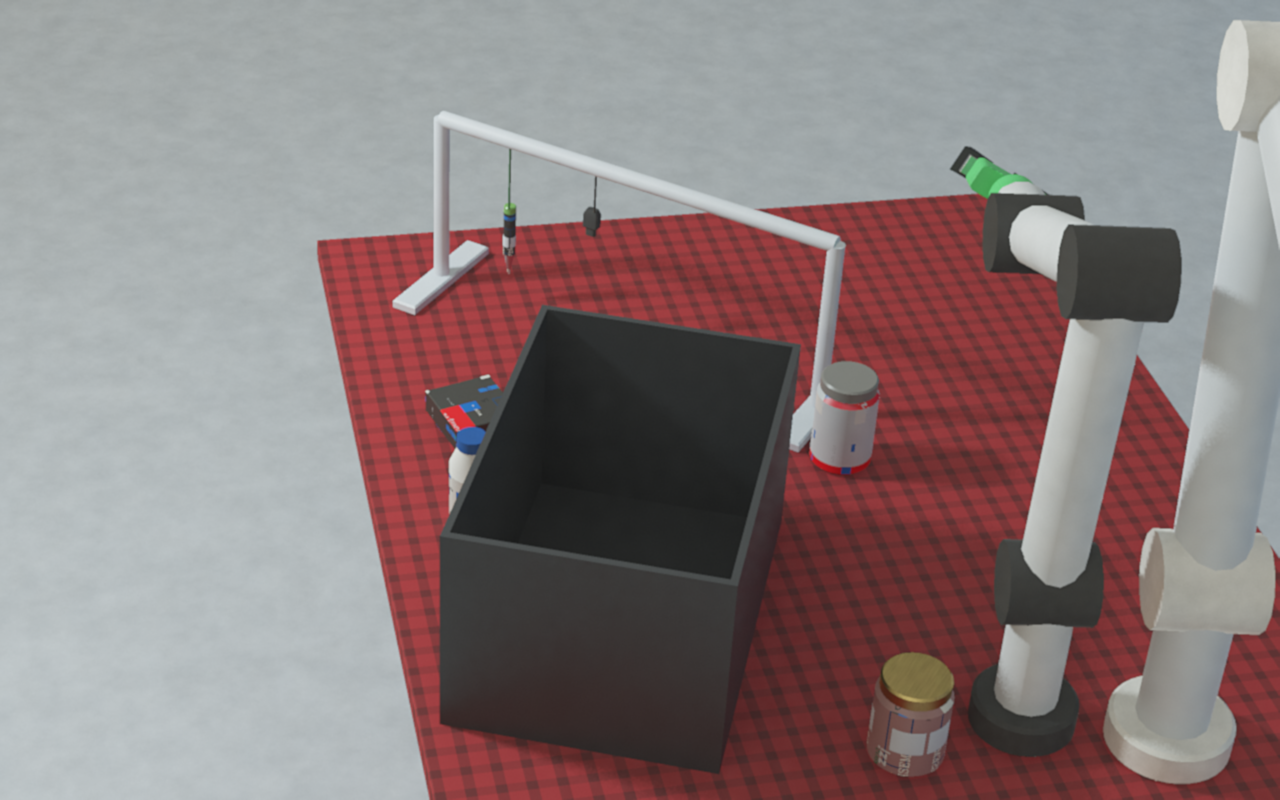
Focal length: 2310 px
the jar @ (911, 714) measured width - 0.2 ft
closer one (the plug @ (591, 221), the jar @ (911, 714)) - the jar
max dimension of the jar @ (911, 714) - 0.4 ft
